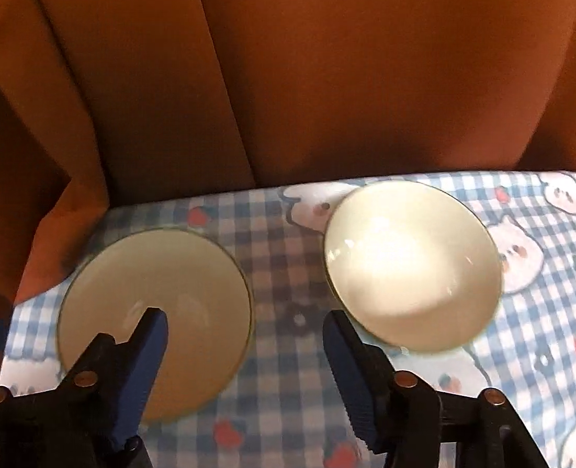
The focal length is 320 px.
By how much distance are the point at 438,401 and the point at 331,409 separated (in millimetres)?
152

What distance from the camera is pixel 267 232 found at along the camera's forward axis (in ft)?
0.938

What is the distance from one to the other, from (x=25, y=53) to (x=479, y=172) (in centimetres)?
42.4

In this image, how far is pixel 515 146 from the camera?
0.311m

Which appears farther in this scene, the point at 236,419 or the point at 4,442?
the point at 236,419

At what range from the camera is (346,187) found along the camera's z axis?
1.036ft

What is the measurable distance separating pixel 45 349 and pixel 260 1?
12.64 inches

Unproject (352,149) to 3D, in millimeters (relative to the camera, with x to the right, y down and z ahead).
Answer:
(63, -79, 294)

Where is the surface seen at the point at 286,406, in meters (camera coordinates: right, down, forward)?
(0.002, 0.118, 0.199)

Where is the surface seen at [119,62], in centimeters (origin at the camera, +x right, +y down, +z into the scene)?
(-10.2, -10.9, 16.1)

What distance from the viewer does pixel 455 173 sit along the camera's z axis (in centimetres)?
32.2

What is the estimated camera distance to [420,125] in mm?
277

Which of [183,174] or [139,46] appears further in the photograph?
[183,174]

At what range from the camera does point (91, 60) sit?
0.497 ft

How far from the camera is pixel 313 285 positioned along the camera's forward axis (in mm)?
255

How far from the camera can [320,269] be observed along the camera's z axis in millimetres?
263

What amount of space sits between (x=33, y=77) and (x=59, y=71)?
1.9 cm

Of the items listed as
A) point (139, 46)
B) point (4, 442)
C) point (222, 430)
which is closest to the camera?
point (4, 442)

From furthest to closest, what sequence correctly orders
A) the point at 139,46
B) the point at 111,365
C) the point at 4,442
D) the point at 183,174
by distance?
the point at 183,174 → the point at 139,46 → the point at 111,365 → the point at 4,442

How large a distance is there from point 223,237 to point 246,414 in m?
0.153

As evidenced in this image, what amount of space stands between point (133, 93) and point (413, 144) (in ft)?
0.836

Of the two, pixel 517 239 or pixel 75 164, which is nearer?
pixel 75 164

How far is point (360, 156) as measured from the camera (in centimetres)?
30.3
